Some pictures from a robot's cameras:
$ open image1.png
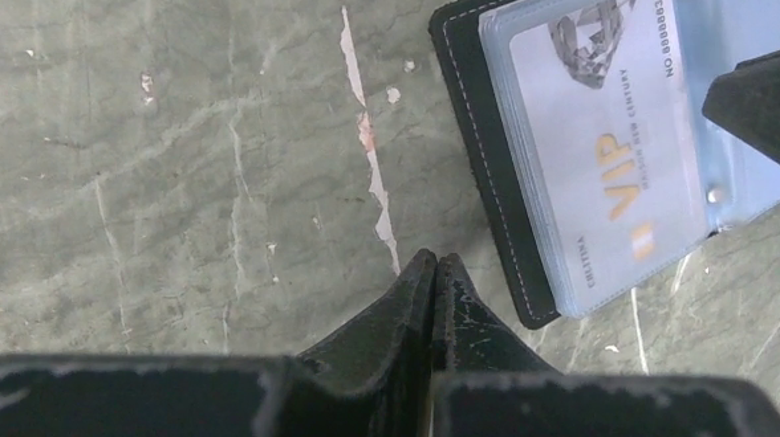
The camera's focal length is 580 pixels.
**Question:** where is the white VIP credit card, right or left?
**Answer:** right

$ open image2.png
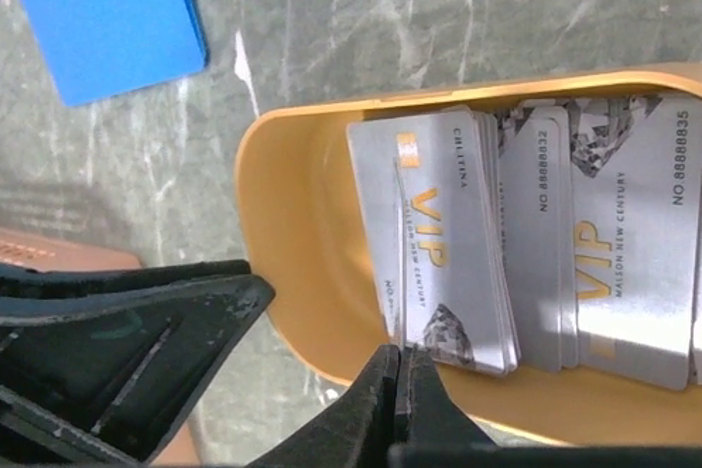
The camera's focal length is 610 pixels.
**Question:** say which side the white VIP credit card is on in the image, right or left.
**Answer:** right

